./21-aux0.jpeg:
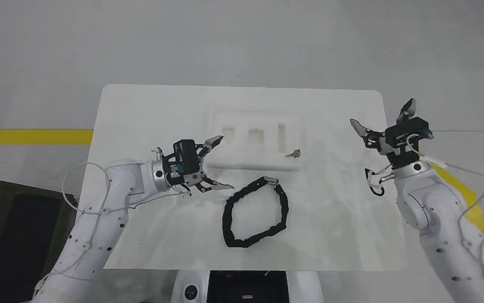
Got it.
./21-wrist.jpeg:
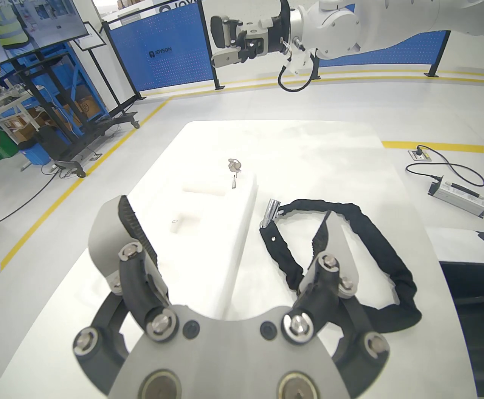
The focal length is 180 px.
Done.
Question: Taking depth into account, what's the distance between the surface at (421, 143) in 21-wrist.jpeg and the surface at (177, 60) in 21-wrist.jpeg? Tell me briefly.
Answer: approx 3.038 metres

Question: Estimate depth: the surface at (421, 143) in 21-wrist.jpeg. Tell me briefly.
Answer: 1.239 metres, roughly.

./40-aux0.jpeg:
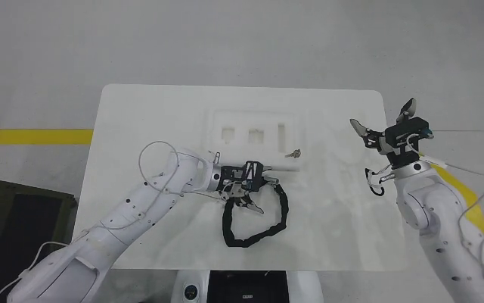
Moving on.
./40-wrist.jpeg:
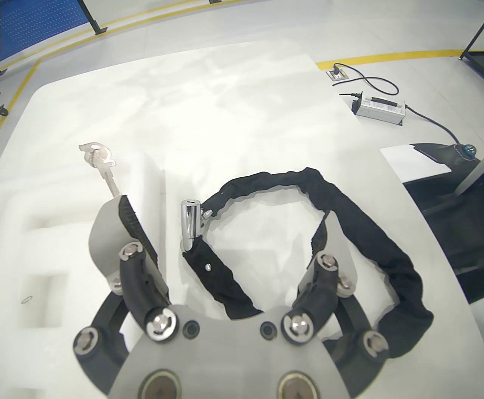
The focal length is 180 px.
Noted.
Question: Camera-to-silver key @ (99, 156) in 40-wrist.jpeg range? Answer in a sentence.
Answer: It's 0.172 metres away.

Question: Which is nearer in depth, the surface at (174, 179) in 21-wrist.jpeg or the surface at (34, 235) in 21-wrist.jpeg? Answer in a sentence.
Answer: It looks like the surface at (174, 179) in 21-wrist.jpeg is nearer.

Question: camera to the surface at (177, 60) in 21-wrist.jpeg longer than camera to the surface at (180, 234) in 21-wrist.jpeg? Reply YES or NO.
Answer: YES

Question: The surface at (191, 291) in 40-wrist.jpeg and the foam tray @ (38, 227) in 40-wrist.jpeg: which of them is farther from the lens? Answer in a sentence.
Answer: The foam tray @ (38, 227) in 40-wrist.jpeg is the farther one.

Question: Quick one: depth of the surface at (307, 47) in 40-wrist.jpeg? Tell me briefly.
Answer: About 1.350 metres.

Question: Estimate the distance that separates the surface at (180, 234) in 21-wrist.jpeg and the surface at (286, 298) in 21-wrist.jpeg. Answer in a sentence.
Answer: I'd say 0.199 metres.

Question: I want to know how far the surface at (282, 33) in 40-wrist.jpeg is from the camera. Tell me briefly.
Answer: Somewhere near 1.468 metres.

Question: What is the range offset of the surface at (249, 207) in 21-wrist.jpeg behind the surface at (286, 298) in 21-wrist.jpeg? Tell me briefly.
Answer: Close to 0.095 metres.

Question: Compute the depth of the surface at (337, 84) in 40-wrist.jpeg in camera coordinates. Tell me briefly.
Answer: Depth: 1.141 metres.

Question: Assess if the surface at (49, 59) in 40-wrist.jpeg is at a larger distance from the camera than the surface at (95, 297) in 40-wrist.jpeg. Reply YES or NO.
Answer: YES

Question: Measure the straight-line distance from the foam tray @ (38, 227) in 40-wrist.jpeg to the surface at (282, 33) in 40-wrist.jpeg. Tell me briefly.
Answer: Roughly 2.055 metres.

